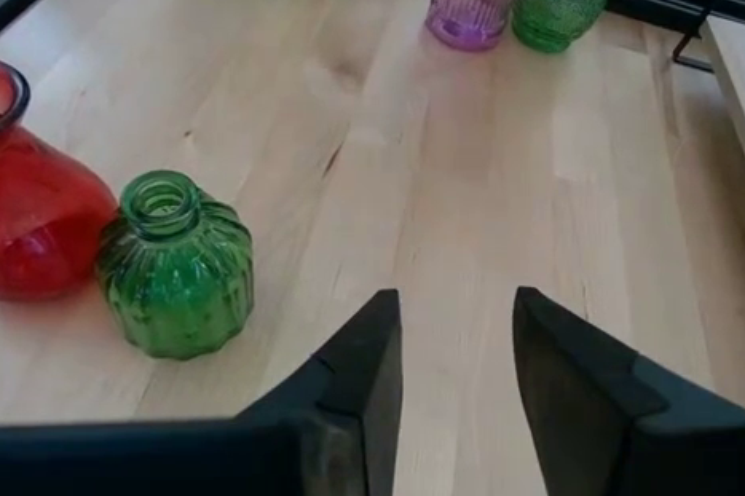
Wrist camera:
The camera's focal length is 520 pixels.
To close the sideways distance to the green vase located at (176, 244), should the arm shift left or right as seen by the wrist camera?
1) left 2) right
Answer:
1
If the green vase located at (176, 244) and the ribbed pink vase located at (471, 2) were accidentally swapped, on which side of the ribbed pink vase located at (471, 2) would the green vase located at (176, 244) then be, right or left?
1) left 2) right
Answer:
2
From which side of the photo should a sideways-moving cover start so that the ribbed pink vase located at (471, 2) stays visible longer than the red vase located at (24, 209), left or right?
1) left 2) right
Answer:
1
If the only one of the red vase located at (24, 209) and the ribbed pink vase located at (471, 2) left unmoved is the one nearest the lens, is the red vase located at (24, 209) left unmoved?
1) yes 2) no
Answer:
1
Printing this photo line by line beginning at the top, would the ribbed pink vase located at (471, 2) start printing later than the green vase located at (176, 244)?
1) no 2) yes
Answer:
1
